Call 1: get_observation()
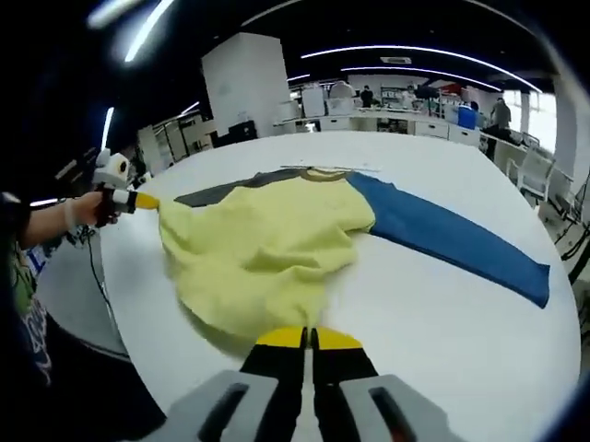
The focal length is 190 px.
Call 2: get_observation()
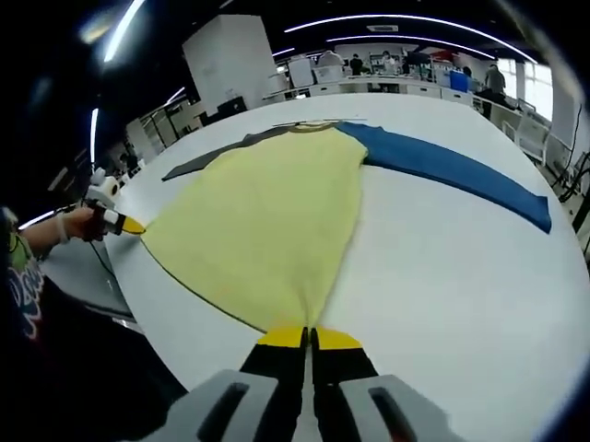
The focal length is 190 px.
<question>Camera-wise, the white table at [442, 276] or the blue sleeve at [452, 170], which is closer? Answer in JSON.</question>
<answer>{"answer": "white table"}</answer>
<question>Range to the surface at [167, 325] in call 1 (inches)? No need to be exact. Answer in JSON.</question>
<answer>{"answer_in": 7}</answer>
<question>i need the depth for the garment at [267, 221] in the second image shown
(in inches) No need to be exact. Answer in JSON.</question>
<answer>{"answer_in": 8}</answer>
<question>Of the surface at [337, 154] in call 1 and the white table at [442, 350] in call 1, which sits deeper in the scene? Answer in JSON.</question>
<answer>{"answer": "surface at [337, 154] in call 1"}</answer>
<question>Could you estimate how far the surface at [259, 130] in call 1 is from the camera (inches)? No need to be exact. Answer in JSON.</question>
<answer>{"answer_in": 98}</answer>
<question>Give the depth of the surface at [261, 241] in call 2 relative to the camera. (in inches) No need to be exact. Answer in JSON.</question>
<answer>{"answer_in": 7}</answer>
